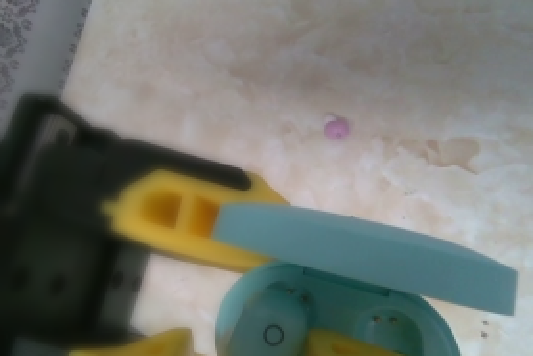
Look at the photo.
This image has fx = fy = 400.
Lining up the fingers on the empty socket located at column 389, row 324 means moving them 0.03 m right and 0.00 m up.
